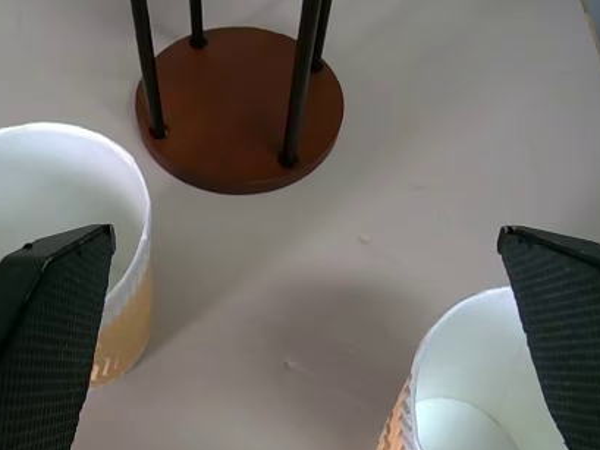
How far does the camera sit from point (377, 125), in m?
About 0.303 m from the camera.
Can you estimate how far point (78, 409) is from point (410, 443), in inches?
Just about 3.3 in.
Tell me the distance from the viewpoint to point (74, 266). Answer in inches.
It's 3.3 in away.
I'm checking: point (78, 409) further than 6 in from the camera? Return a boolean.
false
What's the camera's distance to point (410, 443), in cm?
Around 13.9 cm.
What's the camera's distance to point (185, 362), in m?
0.236 m, roughly.
